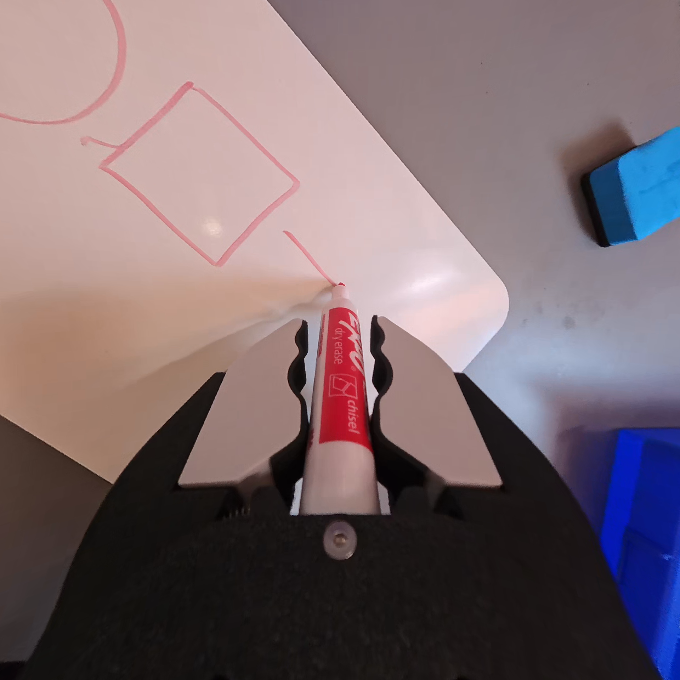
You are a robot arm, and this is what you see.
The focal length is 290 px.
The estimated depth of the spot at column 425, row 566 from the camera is 4.6cm.
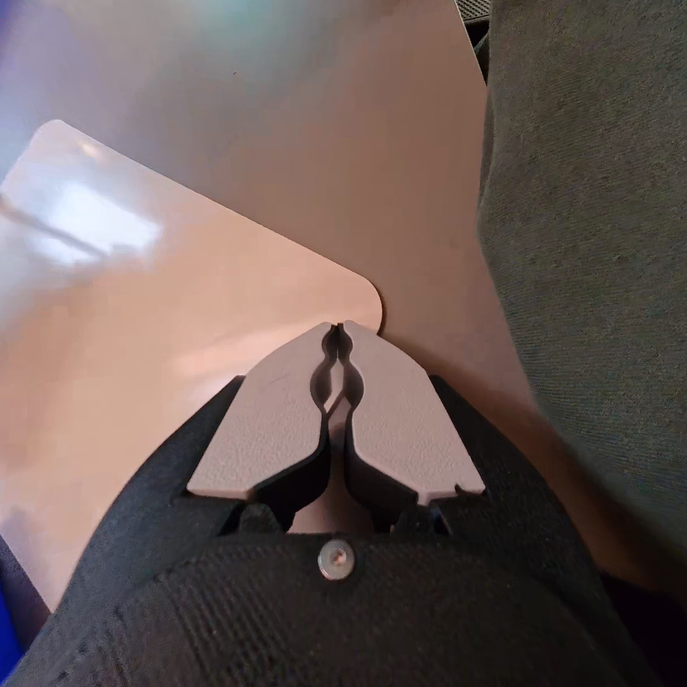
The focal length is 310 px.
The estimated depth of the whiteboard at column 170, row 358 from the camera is 17.1cm.
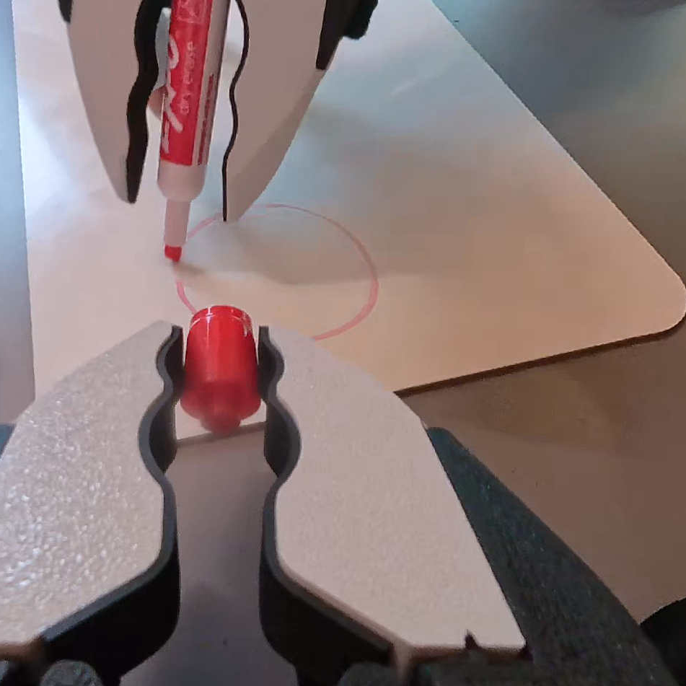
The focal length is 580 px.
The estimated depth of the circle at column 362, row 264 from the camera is 22.8cm.
